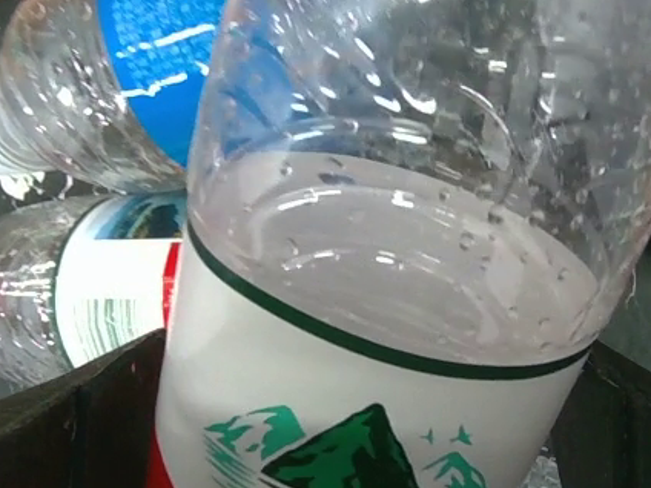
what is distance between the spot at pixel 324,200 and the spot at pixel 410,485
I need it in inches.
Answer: Looks like 1.7in.
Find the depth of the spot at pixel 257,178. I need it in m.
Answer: It's roughly 0.096m from the lens.
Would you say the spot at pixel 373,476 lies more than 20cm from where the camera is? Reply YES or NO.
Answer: NO.
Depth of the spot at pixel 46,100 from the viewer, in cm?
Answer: 16.4cm or so.
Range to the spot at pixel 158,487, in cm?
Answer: I'd estimate 11.1cm.
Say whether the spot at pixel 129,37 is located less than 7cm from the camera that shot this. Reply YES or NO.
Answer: NO.
